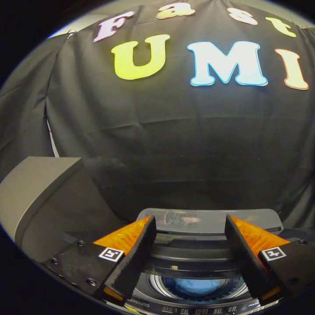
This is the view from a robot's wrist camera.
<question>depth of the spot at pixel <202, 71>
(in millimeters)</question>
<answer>It's about 404 millimeters away.</answer>
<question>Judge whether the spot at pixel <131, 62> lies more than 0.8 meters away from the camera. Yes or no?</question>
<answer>No</answer>
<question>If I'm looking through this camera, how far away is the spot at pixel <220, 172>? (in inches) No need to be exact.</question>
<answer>Close to 22 inches.</answer>
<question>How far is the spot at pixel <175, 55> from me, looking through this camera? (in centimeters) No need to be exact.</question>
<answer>The camera is 41 centimeters from the spot at pixel <175, 55>.</answer>
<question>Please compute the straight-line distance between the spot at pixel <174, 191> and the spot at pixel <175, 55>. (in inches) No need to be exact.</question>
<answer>Close to 28 inches.</answer>
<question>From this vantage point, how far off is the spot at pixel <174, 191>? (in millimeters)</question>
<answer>Its depth is about 677 millimeters.</answer>
